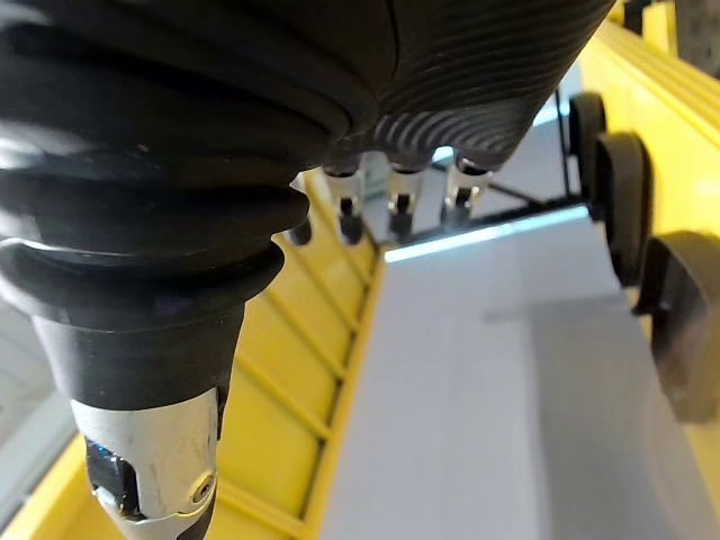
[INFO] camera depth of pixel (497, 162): 13.2 cm
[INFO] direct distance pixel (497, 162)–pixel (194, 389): 12.9 cm
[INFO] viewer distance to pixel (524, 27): 6.7 cm
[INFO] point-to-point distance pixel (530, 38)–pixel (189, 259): 8.1 cm
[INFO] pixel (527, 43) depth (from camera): 7.1 cm
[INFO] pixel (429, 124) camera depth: 10.1 cm
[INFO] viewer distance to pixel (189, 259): 6.0 cm
